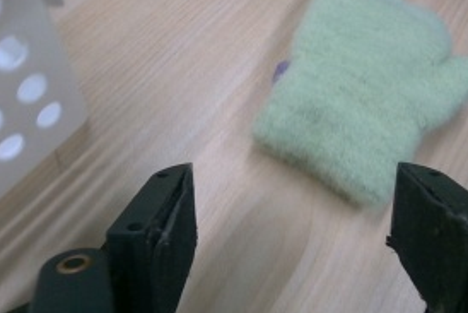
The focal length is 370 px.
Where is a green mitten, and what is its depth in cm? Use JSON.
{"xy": [376, 84], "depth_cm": 14.8}
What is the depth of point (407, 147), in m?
0.143
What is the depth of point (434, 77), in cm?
15.4
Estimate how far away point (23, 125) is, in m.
0.111
